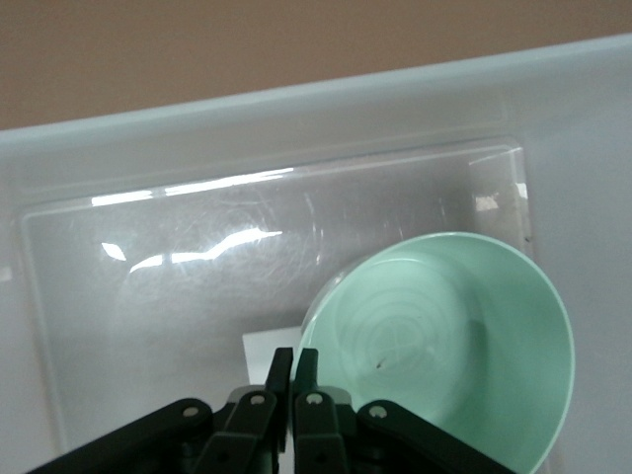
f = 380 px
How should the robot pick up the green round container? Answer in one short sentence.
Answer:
Open the fingers and gently grip it by its rim, with one finger inside and one outside.
Find the depth of the surface at [205, 316].
Answer:
224 millimetres
Tell which is farther away: the surface at [259, 449] or the surface at [242, 315].
Answer:
the surface at [242, 315]
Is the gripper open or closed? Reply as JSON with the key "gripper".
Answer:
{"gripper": "closed"}
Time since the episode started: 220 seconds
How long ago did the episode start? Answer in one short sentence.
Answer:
The episode started 220 seconds ago.
Of the surface at [236, 121] and the surface at [434, 439], which is a longer way from the camera?
Answer:
the surface at [236, 121]
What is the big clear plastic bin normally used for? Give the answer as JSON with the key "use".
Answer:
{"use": "storing or carrying things"}
Which of the bowl at pixel [454, 347] or the tub floor at pixel [179, 296] is the shorter distance from the camera?
Answer:
the bowl
